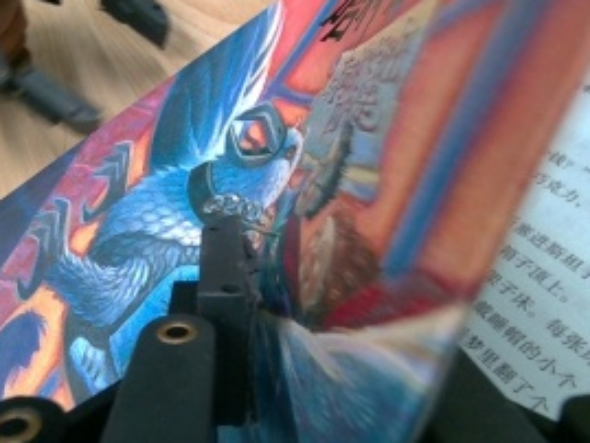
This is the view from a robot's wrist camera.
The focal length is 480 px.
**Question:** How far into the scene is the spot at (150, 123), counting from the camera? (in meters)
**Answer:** 0.155 m

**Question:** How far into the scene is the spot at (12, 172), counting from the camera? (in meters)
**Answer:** 0.232 m

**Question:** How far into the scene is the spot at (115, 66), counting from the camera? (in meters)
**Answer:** 0.257 m

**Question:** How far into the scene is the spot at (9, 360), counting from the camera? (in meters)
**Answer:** 0.123 m

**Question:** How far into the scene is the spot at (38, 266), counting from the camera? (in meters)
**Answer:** 0.138 m

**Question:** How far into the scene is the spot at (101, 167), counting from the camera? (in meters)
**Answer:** 0.151 m

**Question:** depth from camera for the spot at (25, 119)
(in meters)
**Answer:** 0.252 m

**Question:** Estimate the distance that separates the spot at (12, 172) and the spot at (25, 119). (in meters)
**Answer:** 0.038 m

